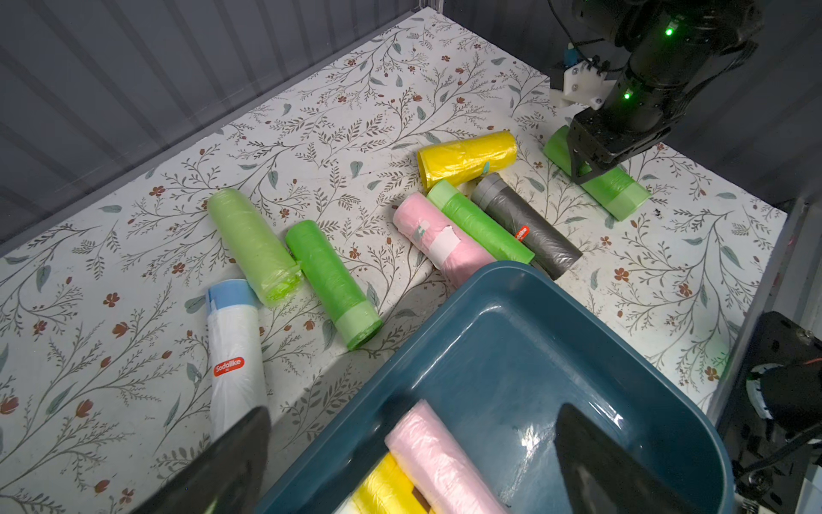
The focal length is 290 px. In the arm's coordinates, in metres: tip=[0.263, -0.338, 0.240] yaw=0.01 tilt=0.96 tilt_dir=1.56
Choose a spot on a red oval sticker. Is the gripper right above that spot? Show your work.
Red oval sticker: pixel (228, 367)
Spot straight below the gripper: (405, 419)
Error right in the image ≈ -0.165 m
Error up in the image ≈ 0.041 m
Image right, in the arm's axes = (cos(yaw), sin(yaw)) = (cos(0.01), sin(0.01)) = (1.000, 0.010)
Image up, in the arm's axes = (-sin(yaw), cos(yaw)) = (-0.010, 1.000)
Move = error right * image right + error up * image up = -0.165 * (1.000, 0.010) + 0.041 * (-0.010, 1.000) = (-0.165, 0.039) m
Target = tip + move = (0.263, -0.338) + (-0.165, 0.039) = (0.098, -0.299) m
Length of the move = sqrt((-0.165)^2 + 0.039^2) = 0.170 m
Lined up (within 0.02 m)? 0.170 >= 0.02, so no
